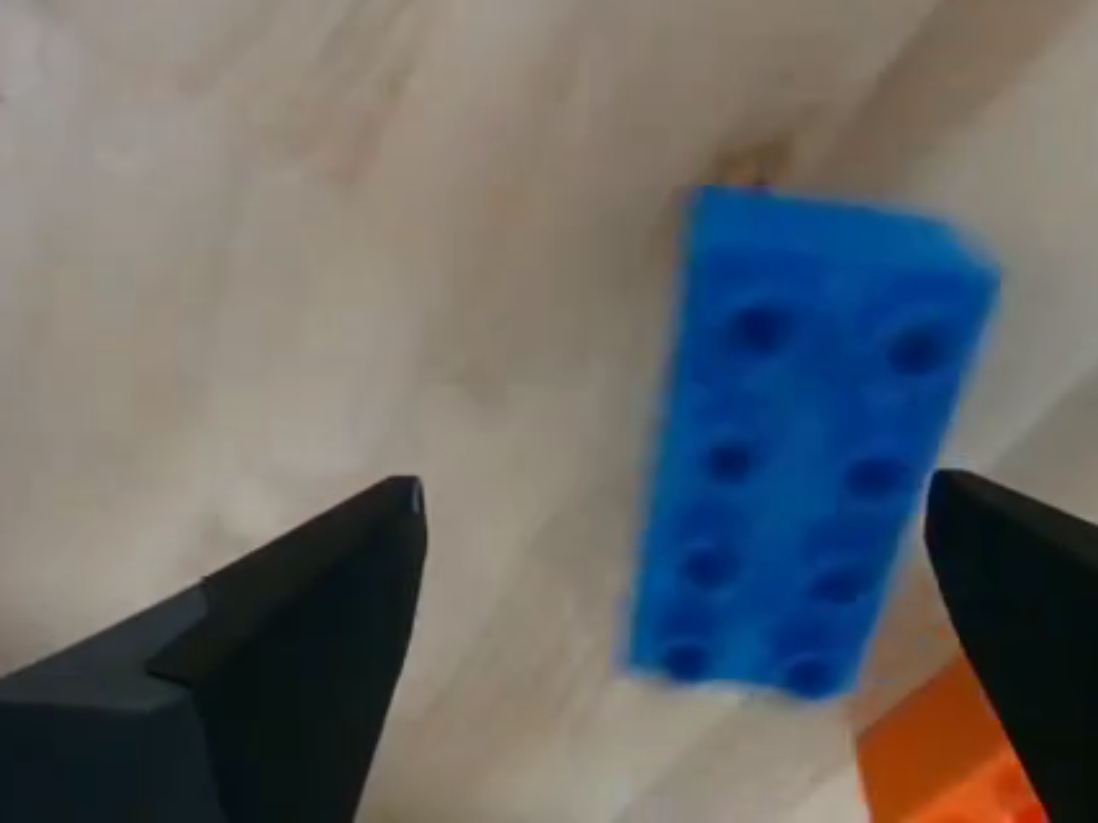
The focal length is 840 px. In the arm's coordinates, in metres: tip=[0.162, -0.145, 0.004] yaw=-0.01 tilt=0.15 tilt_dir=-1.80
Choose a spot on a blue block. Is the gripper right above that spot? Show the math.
Blue block: at (811, 464)
Spot straight below the gripper: (672, 513)
Offset right in the image ≈ 0.016 m
Offset up in the image ≈ 0.013 m
Image right, in the arm's axes = (cos(yaw), sin(yaw)) = (cos(-0.01), sin(-0.01)) = (1.000, -0.010)
Image up, in the arm's axes = (-sin(yaw), cos(yaw)) = (0.010, 1.000)
Move = offset right × image right + offset up × image up = 0.016 × (1.000, -0.010) + 0.013 × (0.010, 1.000) = (0.016, 0.013) m
Goal = tip + move = (0.162, -0.145) + (0.016, 0.013) = (0.178, -0.132) m
Distance to move = √(0.016² + 0.013²) = 0.021 m
Lined up (within 0.02 m)? 0.021 ≥ 0.02, so no
